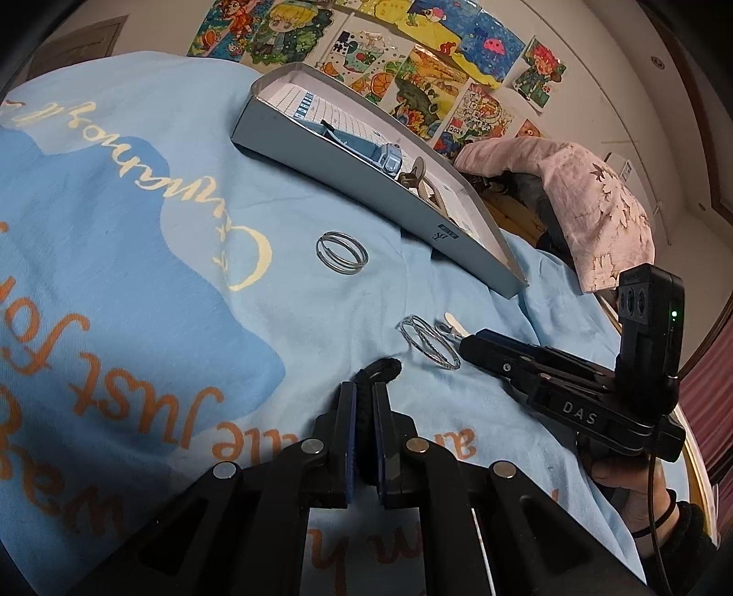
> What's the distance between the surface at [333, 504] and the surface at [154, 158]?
0.166 metres
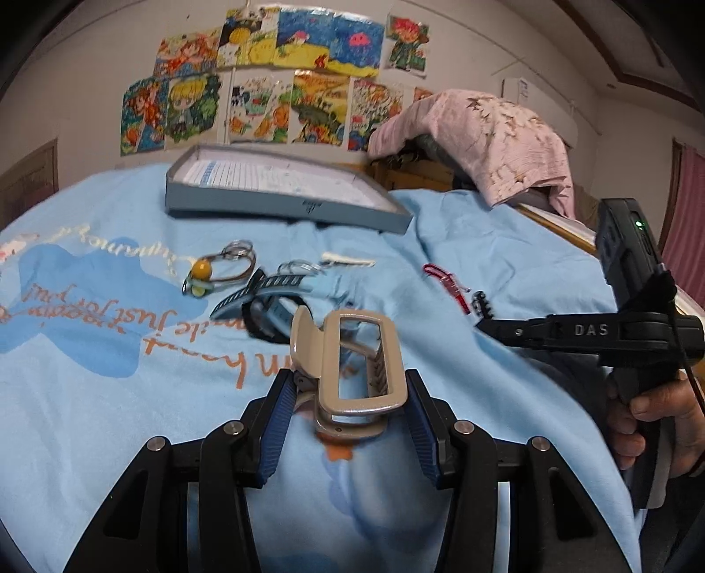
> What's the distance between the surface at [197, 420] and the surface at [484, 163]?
0.677 metres
